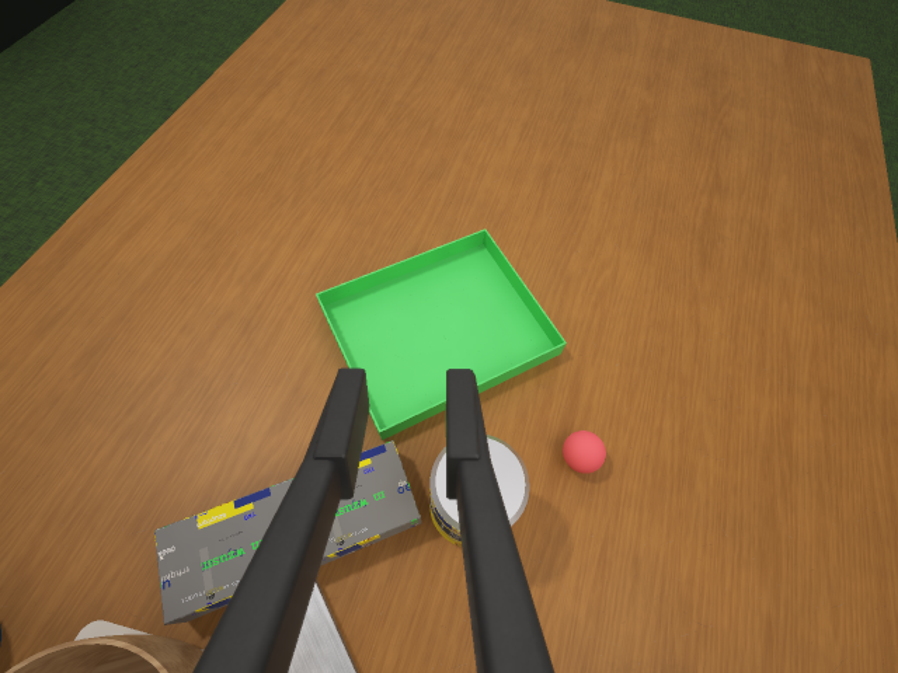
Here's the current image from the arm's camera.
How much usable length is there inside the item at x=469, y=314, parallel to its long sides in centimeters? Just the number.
21.2
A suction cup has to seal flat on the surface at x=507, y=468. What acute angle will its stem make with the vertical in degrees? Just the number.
0
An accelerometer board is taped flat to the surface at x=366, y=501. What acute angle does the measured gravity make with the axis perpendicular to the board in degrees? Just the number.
0
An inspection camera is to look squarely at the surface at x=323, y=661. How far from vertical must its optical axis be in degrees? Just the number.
0
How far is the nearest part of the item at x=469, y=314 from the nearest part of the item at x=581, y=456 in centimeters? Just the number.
8.3
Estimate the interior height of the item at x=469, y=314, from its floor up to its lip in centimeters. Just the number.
2.5
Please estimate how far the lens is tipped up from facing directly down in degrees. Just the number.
28
